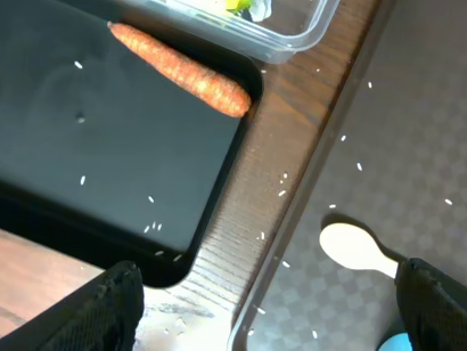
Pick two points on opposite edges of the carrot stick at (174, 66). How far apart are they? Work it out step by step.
Real size: about 13.1 cm
Opposite edges: (111, 30), (248, 109)
Size in the image = sqrt((248 - 111)^2 + (109 - 30)^2) = 158 px
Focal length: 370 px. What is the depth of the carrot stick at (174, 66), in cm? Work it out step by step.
Depth = focal length * real size / size in the image = 370 * 13.1 / 158 = 30.7 cm
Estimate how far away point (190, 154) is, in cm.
31.1
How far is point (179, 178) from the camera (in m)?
0.311
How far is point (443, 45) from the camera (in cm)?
32.2
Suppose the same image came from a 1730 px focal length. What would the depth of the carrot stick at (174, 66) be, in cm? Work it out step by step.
Depth = focal length * real size / size in the image = 1730 * 13.1 / 158 = 143.4 cm
